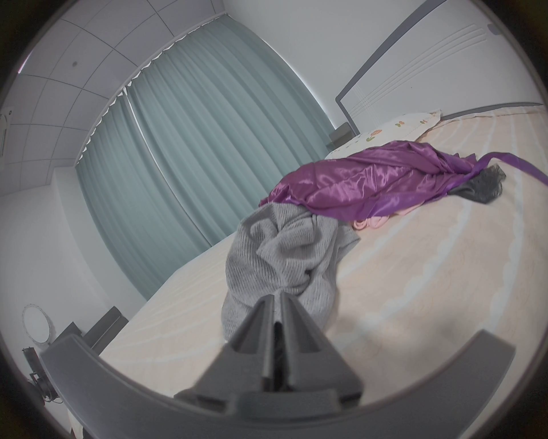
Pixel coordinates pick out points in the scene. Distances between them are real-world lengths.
The spot at (215, 181) lies at a distance from the spot at (249, 291) of about 1.376 metres.
Out of the spot at (249, 291) and the spot at (215, 181), closest to the camera is the spot at (249, 291).
Ranking the spot at (329, 207) and the spot at (219, 274) by depth, the farther comes out as the spot at (219, 274).
The spot at (195, 311) has a depth from the camera of 0.289 metres.
The spot at (330, 287) sits 0.141 metres from the camera.
The depth of the spot at (183, 184) is 1.324 metres.
